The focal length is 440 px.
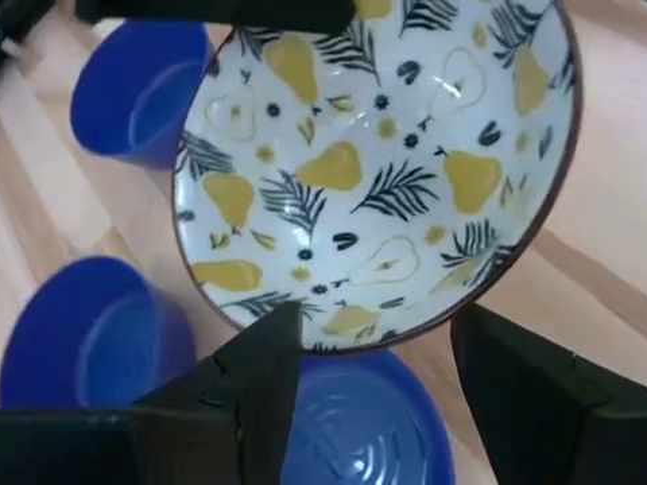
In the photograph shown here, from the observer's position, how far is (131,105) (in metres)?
0.357

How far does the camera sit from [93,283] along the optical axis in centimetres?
28.0

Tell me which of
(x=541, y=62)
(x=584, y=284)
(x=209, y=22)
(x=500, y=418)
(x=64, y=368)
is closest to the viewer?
(x=500, y=418)

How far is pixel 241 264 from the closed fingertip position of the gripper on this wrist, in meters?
0.057

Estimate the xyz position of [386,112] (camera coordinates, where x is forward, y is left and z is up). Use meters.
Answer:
(0.153, -0.022, 0.046)

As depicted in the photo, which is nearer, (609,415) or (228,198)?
(609,415)

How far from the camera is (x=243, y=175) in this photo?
15.9 centimetres

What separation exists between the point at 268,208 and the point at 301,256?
22mm

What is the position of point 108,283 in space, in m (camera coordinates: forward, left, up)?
(0.282, 0.136, -0.026)

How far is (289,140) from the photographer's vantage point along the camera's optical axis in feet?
0.534

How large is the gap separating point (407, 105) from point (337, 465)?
0.571ft

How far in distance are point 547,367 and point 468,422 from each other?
149mm

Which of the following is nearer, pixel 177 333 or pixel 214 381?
pixel 214 381

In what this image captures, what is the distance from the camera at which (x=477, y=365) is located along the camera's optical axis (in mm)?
89

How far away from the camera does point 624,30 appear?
22.4cm

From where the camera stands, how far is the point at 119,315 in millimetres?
300

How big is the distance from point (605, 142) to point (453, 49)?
0.129 meters

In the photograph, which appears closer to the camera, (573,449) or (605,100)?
(573,449)

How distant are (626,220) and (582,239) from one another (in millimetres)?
20

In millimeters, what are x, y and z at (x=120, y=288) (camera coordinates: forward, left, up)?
(289, 132, -30)

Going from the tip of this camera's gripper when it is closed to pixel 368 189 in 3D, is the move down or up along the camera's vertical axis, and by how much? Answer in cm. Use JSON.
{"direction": "up", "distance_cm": 3.9}

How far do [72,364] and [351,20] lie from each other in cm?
27.9

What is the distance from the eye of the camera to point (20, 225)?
1.260 feet

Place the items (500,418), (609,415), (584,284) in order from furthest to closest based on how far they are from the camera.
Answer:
1. (584,284)
2. (500,418)
3. (609,415)

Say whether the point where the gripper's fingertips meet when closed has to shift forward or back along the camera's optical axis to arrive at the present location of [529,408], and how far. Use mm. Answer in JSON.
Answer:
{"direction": "back", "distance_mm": 38}

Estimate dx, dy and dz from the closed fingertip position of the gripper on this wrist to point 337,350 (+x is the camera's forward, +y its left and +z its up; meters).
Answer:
(-0.001, 0.011, -0.007)

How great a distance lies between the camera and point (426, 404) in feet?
0.651
